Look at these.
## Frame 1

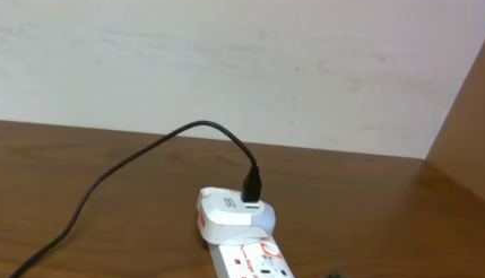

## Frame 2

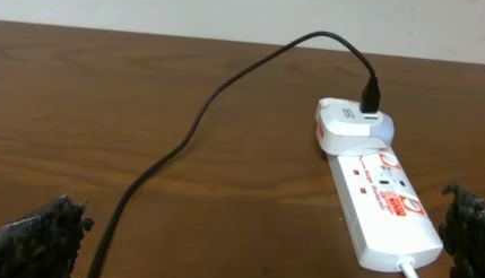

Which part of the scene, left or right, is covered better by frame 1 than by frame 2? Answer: right
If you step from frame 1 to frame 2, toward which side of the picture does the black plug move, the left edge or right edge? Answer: right edge
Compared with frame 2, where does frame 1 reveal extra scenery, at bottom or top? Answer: top
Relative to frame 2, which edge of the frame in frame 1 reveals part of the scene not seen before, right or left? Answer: right
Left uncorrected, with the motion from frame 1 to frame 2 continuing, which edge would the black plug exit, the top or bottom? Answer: top
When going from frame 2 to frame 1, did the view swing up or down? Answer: up
